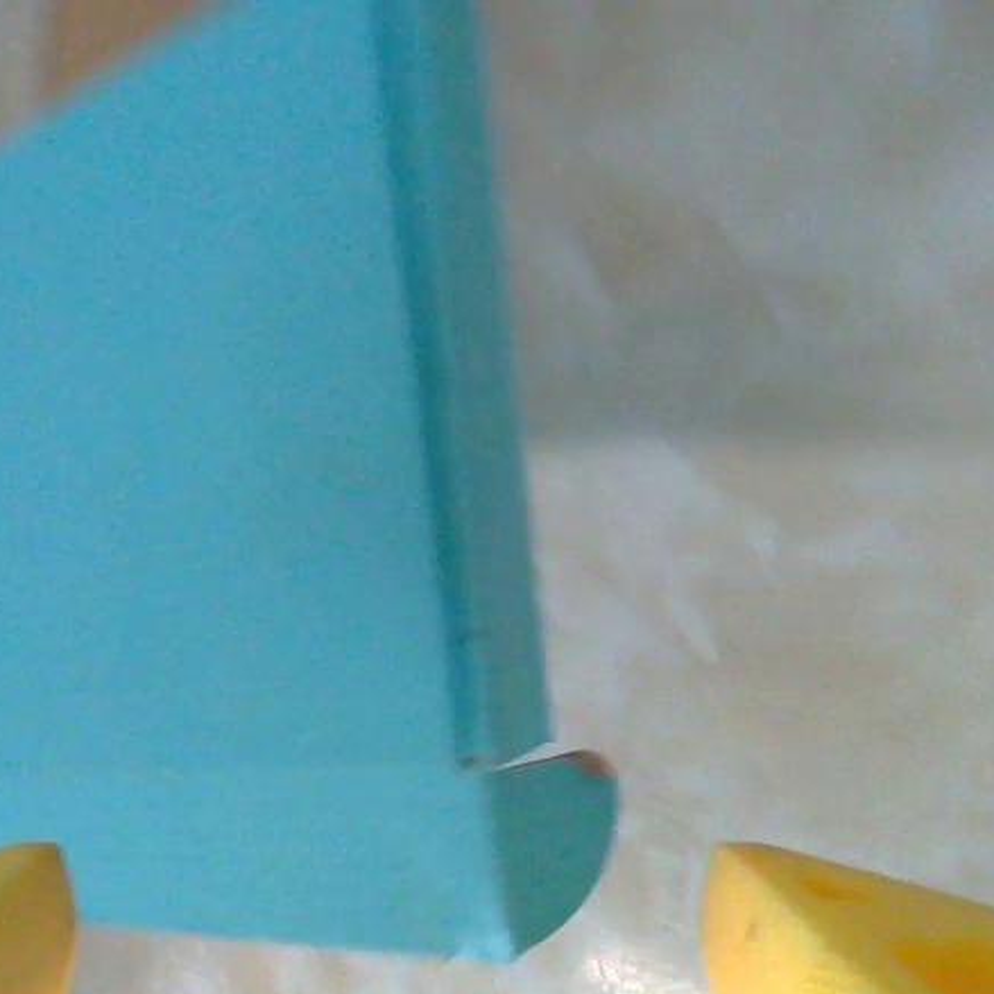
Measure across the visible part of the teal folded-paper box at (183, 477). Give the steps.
Actual span ≈ 15.3 cm
Opposite edges: (158, 46), (211, 934)
Apparent span = √((211 - 158)² + (934 - 46)²) = 890 px
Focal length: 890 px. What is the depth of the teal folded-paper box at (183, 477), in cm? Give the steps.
Distance from the camera = focal length × actual span / apparent span = 890 × 15.3 / 890 = 15.3 cm
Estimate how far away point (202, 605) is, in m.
0.15
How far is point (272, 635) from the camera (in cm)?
14.1
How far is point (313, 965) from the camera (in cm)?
31.4
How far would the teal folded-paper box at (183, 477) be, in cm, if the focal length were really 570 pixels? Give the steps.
Distance from the camera = focal length × actual span / apparent span = 570 × 15.3 / 890 = 9.8 cm
